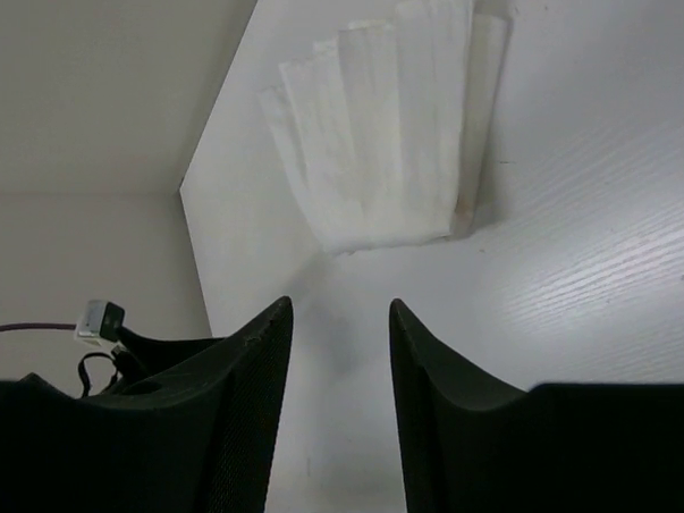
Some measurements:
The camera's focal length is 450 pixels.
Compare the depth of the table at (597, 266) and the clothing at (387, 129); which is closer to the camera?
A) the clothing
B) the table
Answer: B) the table
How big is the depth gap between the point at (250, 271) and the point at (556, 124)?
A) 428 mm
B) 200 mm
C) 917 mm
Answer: A) 428 mm
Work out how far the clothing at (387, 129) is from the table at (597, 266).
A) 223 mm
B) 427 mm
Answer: A) 223 mm
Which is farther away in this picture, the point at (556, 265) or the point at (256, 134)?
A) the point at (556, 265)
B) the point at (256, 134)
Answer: B) the point at (256, 134)
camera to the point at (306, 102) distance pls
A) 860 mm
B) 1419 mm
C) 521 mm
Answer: C) 521 mm
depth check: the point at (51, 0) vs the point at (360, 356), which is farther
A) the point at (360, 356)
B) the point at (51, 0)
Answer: B) the point at (51, 0)
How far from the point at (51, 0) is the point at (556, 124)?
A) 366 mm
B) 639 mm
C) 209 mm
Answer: B) 639 mm
